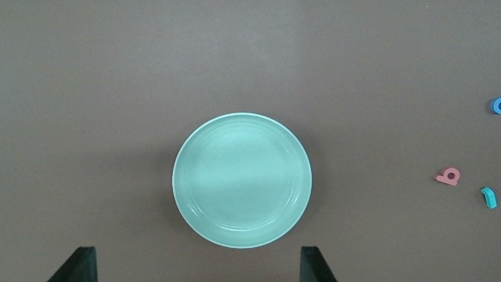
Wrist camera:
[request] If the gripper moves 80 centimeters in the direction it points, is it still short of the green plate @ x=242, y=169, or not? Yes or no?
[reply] no
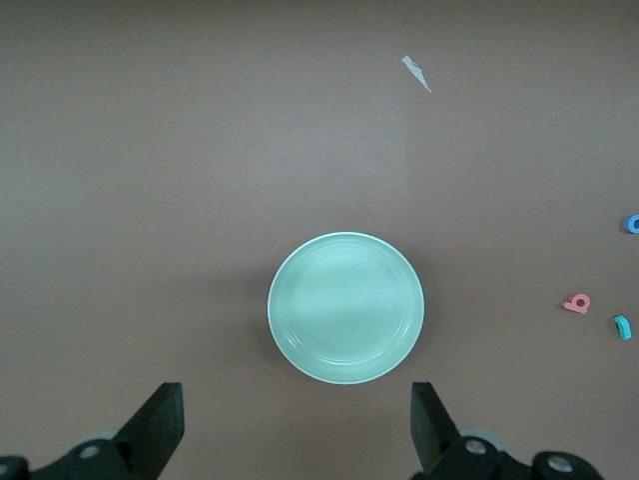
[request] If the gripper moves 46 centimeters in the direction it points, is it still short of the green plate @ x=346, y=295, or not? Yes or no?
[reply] no
